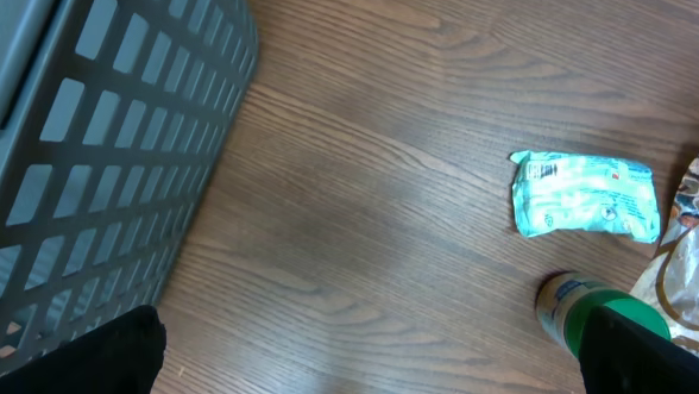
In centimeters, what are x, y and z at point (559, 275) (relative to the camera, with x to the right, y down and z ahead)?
(20.2, 7.5, 36.8)

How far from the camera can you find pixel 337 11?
1.231 feet

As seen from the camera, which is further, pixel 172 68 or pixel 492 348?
pixel 492 348

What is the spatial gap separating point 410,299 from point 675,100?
312 millimetres

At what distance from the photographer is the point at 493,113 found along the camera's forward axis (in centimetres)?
36.7

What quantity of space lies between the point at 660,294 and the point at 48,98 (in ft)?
1.537

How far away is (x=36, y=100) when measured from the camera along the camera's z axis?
0.442ft

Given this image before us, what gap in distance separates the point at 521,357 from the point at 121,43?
0.407 m

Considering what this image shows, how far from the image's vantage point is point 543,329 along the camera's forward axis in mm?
371

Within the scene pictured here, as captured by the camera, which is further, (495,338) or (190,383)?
(190,383)

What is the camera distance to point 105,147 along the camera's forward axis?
185 millimetres

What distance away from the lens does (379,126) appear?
377 mm

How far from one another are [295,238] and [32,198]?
0.818 ft

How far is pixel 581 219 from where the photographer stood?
341mm

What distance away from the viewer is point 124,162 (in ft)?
0.676

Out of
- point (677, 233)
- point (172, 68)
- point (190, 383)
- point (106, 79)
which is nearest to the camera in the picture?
point (106, 79)

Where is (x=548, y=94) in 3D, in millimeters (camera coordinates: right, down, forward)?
(189, -97, 362)

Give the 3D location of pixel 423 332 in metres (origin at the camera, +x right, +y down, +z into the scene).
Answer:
(0.073, 0.134, 0.382)

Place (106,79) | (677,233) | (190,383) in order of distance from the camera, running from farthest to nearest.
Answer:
(190,383) → (677,233) → (106,79)

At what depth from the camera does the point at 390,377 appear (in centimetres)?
38.7

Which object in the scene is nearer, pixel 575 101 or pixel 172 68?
pixel 172 68

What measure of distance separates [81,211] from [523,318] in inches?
14.58
